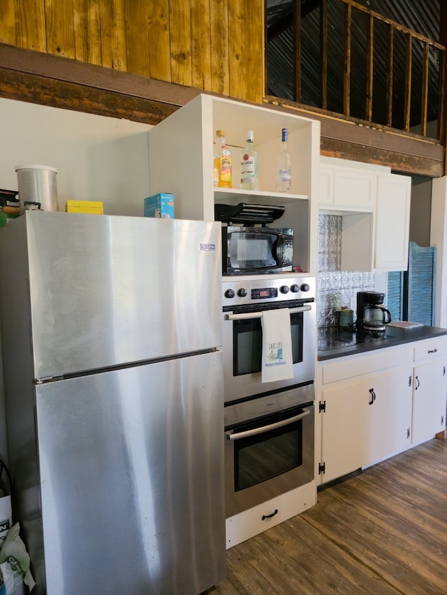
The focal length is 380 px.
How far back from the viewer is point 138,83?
81.0 inches

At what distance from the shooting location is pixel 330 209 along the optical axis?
2689mm

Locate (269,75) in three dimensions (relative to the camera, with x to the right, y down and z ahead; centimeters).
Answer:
(64, -309, 535)

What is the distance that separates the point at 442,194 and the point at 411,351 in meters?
1.67

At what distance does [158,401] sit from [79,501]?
1.38ft

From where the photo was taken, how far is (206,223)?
158 centimetres

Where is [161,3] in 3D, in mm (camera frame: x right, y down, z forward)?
(-334, -1593, 2080)

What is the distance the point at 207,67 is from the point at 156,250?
1433mm

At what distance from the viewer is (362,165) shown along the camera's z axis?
10.0 feet

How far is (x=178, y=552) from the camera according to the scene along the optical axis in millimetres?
1589

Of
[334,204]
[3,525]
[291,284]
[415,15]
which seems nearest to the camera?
[3,525]

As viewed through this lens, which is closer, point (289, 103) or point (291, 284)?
point (291, 284)

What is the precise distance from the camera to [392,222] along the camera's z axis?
2.94 m

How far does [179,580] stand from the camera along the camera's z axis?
5.24 ft

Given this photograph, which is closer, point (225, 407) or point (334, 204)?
point (225, 407)

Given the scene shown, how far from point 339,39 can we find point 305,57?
57 cm

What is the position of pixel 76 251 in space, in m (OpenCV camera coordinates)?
(-0.49, -0.15, 1.27)

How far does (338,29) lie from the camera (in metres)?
4.00

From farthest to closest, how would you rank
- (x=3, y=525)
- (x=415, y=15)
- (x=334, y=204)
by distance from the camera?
(x=415, y=15), (x=334, y=204), (x=3, y=525)

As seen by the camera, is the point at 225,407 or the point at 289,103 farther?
the point at 289,103

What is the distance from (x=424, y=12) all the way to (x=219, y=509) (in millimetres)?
4925

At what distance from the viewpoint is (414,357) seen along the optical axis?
278 cm

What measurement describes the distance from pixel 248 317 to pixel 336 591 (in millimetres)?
1291
